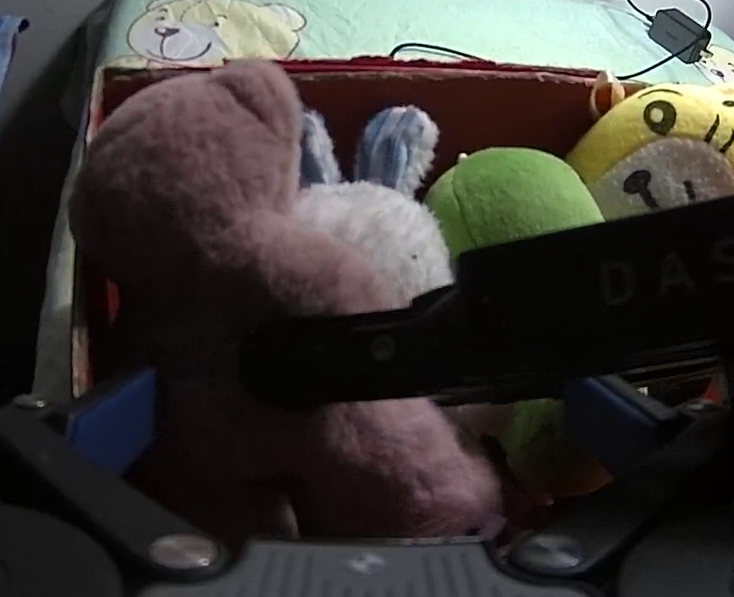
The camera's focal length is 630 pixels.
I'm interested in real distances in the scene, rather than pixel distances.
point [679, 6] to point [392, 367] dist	83.4 cm
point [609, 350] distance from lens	8.0 cm
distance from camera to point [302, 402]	13.2 cm
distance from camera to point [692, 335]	7.4 cm
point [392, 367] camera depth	11.8 cm
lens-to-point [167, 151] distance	14.2 cm
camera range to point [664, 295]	7.5 cm
